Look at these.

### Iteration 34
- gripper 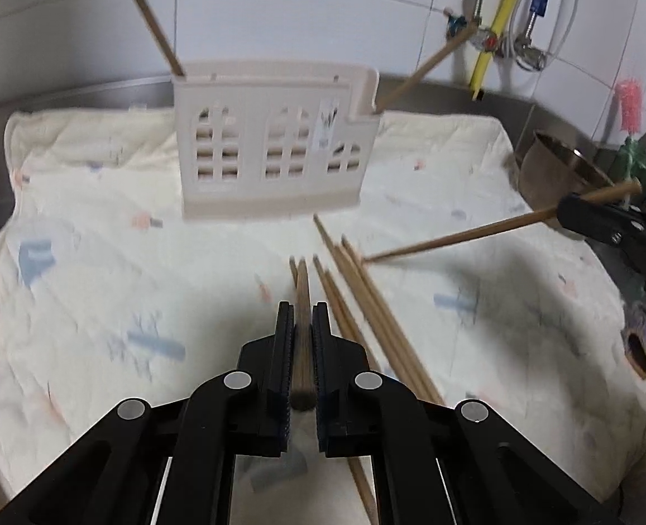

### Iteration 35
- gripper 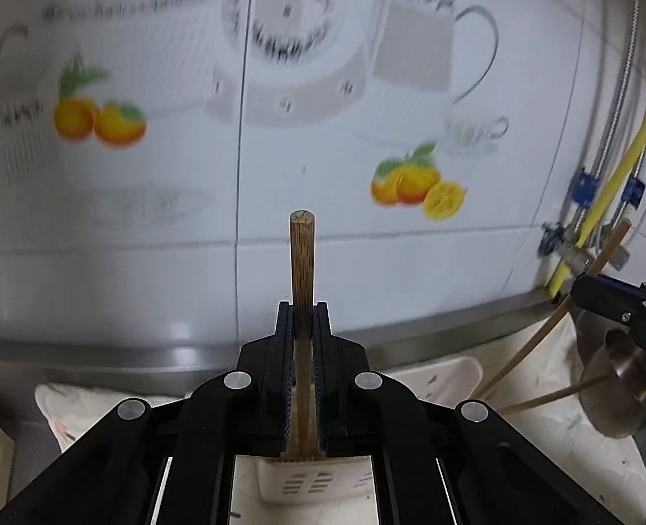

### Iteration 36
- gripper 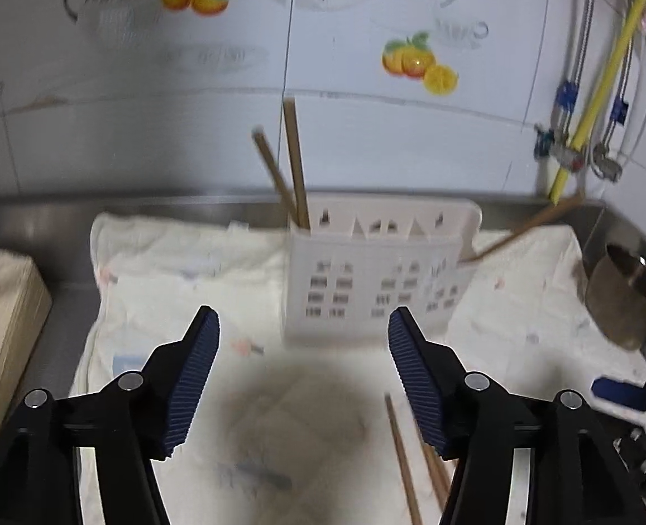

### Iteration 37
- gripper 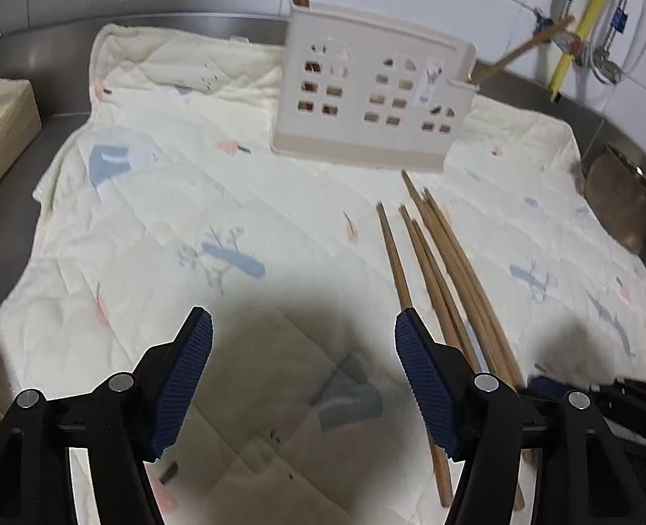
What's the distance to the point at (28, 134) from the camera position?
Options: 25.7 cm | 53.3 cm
25.7 cm
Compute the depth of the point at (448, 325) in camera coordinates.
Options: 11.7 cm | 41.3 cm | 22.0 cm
22.0 cm
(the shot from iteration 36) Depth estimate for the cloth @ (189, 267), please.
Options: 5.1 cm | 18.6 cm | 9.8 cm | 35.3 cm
35.3 cm
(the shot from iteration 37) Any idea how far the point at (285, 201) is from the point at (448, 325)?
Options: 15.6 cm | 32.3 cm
15.6 cm
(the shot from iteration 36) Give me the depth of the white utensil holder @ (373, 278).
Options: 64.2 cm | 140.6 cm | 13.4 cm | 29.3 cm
29.3 cm
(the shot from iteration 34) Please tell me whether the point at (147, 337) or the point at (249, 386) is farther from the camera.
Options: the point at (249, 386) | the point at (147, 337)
the point at (147, 337)
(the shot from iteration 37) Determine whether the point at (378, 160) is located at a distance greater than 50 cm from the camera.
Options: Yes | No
No
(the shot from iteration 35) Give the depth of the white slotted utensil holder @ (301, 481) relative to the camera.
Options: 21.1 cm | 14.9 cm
21.1 cm
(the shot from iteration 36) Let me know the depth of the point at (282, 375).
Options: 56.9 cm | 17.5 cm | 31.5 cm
31.5 cm
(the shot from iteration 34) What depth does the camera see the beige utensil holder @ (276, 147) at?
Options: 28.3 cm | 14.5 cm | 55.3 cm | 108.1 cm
28.3 cm
